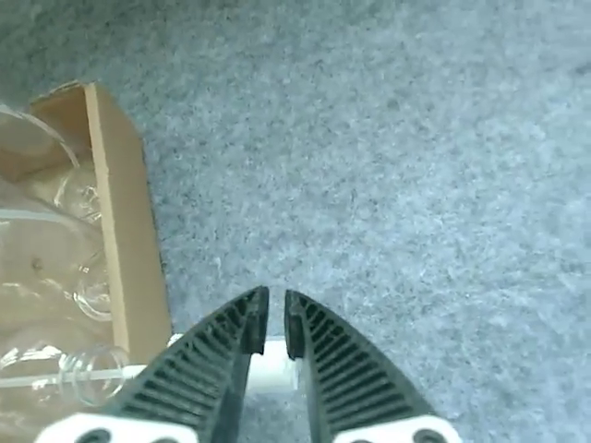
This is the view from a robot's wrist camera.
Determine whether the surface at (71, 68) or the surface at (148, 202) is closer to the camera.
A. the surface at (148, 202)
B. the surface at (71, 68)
A.

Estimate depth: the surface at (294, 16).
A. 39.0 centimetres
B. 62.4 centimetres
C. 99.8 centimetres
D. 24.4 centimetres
D.

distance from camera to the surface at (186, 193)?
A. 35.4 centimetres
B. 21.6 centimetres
B.

